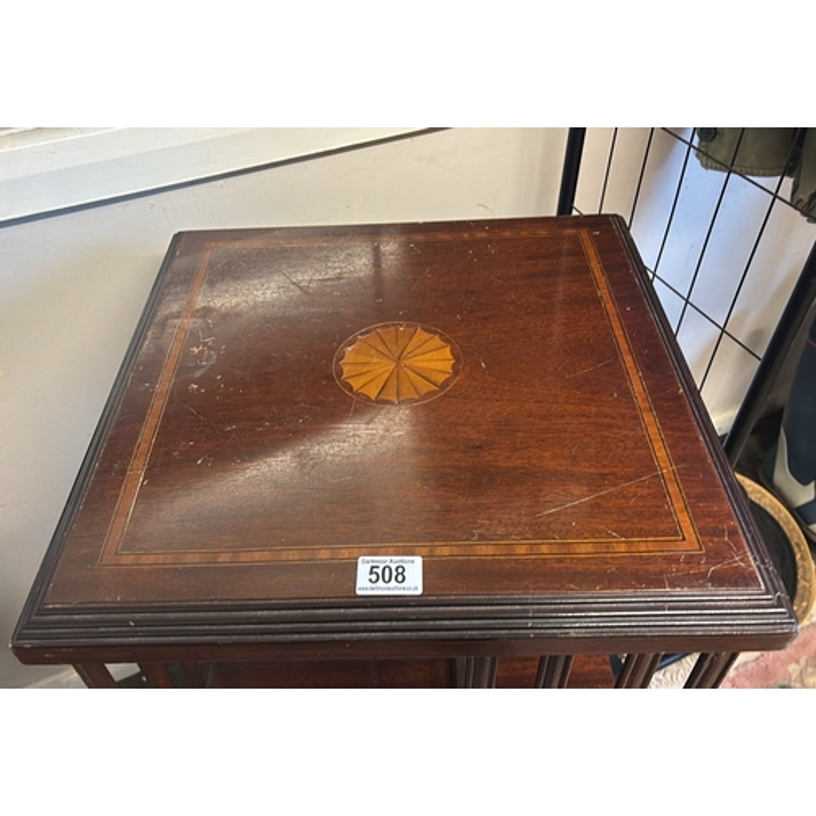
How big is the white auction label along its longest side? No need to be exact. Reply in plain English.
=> Roughly 4 cm.
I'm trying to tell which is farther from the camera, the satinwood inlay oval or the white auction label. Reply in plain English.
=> The satinwood inlay oval sits farther back.
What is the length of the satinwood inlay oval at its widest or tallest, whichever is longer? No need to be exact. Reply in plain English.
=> Roughly 9 cm at its longest.
